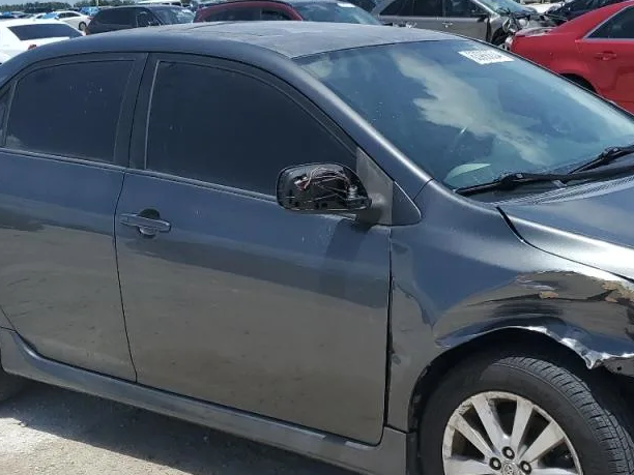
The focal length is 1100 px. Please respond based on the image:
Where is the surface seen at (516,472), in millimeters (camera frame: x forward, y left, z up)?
(3364, -623, -735)

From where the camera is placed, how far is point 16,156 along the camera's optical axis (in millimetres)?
4892

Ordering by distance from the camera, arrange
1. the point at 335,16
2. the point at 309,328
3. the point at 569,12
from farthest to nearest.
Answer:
the point at 569,12 > the point at 335,16 > the point at 309,328

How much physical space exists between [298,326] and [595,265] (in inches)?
43.1

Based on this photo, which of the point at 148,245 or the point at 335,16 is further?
the point at 335,16

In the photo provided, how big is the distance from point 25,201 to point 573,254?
2464 millimetres

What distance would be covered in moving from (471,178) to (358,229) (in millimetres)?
435

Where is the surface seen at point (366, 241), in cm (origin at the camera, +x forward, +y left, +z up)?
(366, -17, -1)

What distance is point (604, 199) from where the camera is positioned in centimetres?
363

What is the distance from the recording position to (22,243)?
186 inches

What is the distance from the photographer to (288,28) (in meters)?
4.71

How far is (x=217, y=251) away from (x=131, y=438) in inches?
52.1

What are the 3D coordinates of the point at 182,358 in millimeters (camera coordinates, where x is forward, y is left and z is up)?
(4214, 508, -463)

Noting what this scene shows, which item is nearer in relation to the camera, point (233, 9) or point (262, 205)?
point (262, 205)

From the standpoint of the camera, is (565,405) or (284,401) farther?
(284,401)

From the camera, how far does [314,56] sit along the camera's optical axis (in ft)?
13.7

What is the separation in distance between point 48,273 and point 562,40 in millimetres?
9266

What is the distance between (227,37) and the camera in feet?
14.4

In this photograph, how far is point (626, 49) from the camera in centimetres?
1205

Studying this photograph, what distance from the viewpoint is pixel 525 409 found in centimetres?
331

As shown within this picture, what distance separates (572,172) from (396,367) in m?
1.00

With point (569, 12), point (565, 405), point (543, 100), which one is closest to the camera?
point (565, 405)

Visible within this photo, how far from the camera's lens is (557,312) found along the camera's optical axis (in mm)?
3256
